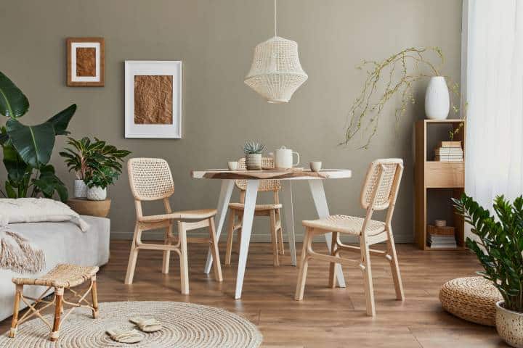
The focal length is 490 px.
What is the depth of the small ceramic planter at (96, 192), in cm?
402.7
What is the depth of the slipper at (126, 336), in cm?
210.7
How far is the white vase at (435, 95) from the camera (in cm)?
427.3
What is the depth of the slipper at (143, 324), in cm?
224.4
